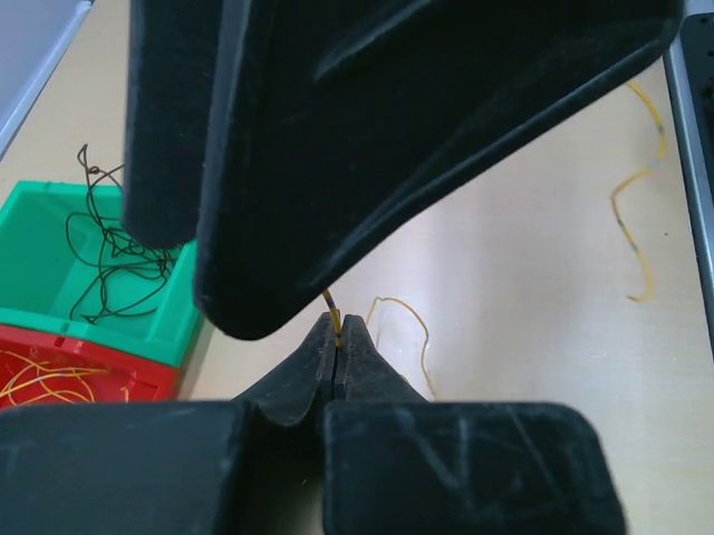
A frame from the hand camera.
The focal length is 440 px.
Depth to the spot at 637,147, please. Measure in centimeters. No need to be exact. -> around 34 centimeters
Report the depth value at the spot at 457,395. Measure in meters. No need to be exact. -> around 0.29 meters
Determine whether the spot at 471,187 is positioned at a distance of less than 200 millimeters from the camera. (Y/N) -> N
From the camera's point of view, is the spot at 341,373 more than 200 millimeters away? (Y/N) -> N
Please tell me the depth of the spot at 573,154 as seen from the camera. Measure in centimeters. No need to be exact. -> around 35 centimeters
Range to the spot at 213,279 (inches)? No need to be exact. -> around 2 inches
